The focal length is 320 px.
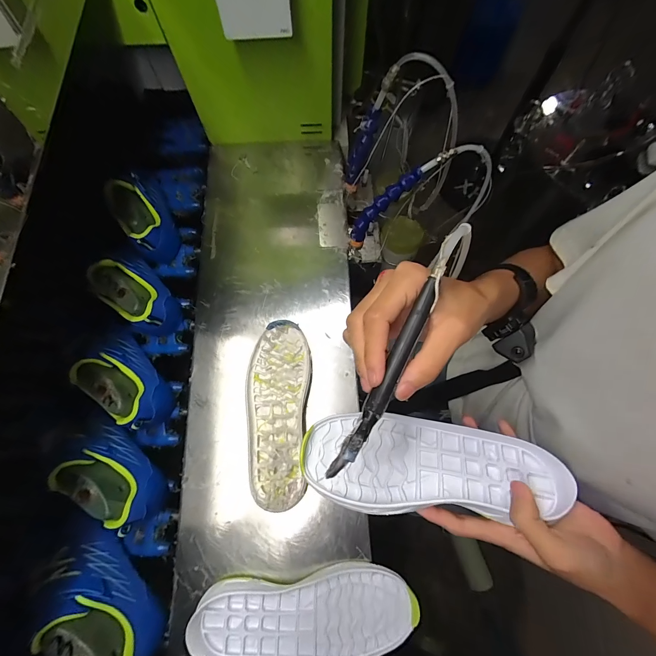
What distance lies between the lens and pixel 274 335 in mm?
473

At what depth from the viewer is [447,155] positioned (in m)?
0.421

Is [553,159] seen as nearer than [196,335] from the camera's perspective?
No

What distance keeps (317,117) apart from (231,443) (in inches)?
21.65

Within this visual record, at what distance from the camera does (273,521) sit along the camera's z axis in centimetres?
41.4

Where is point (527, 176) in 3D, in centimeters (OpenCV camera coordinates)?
(46.7, -35.5, 75.3)

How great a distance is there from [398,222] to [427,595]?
40.75 inches

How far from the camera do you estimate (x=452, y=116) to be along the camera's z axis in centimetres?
43.3

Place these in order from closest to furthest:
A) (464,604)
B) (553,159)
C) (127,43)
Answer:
(127,43) < (553,159) < (464,604)

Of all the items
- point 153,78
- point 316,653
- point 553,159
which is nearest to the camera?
point 316,653

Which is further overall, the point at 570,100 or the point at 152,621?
the point at 570,100

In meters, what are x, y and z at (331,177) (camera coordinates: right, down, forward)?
(0.006, -0.276, 0.592)

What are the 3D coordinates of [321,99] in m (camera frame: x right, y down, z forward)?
(-0.011, -0.377, 0.532)

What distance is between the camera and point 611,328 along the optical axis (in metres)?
0.272

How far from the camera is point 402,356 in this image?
21.9 cm

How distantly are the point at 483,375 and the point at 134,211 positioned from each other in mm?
597

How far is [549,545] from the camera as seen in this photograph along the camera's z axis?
0.818 ft

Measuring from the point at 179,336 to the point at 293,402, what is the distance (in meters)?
0.235

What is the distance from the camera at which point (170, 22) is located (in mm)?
417

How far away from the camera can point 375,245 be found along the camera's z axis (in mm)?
598

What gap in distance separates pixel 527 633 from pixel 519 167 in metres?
1.185

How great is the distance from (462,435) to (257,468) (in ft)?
0.838

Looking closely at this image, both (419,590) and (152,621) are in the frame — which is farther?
(419,590)
